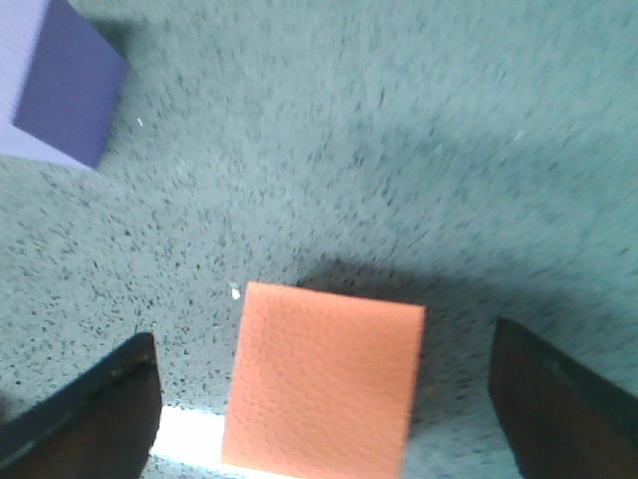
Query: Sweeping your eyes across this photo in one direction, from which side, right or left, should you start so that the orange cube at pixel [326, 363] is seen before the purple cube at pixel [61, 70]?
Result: right
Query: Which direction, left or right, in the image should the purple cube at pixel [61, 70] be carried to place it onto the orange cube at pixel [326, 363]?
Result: right
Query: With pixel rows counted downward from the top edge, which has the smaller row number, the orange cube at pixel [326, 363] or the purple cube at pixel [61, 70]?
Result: the purple cube
